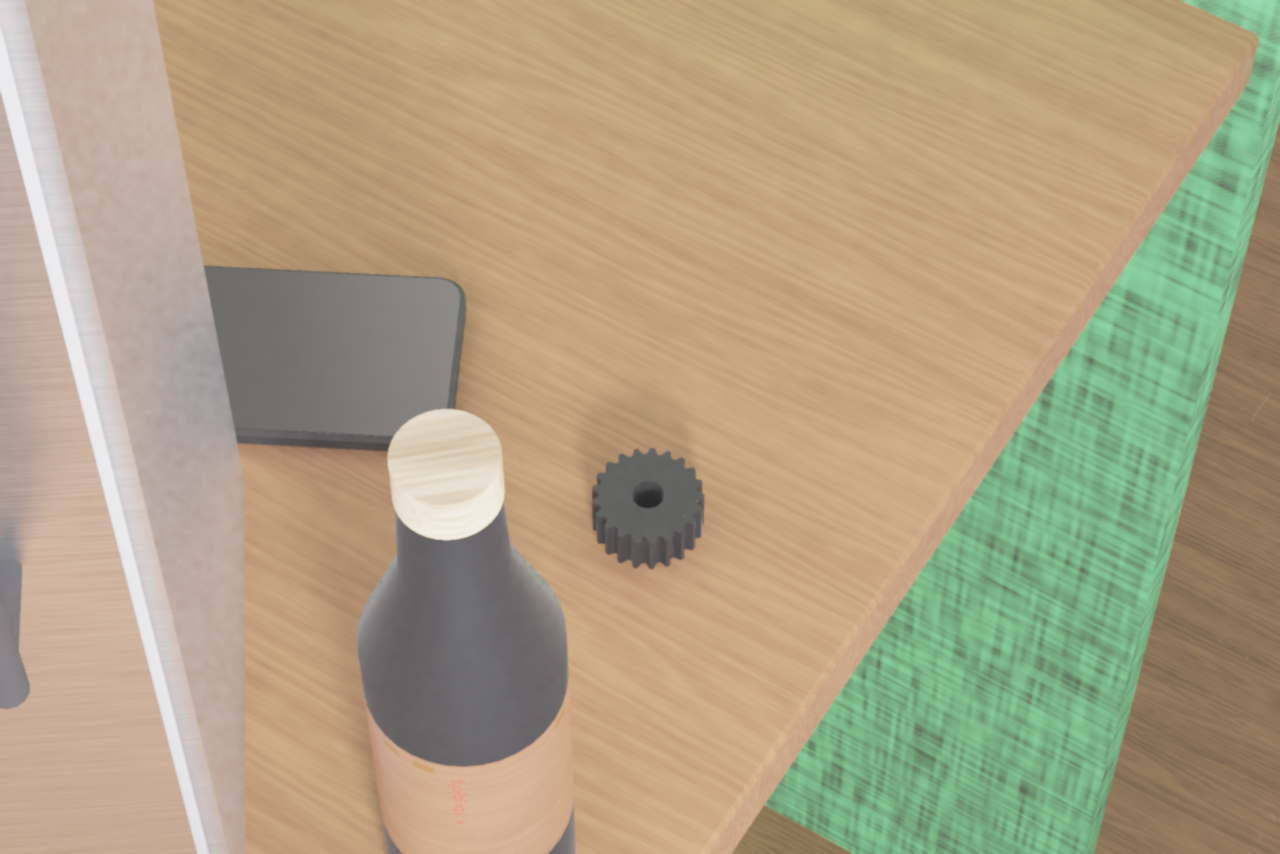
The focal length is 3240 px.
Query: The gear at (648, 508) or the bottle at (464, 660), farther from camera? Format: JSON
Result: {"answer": "gear"}
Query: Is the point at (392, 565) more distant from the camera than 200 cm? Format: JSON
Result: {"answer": false}
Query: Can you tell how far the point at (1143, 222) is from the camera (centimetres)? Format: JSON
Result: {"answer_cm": 119.8}
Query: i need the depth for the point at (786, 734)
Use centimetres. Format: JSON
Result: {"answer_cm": 106.6}
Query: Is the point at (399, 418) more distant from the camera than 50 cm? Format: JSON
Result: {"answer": true}
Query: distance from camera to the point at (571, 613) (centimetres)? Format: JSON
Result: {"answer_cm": 109.0}
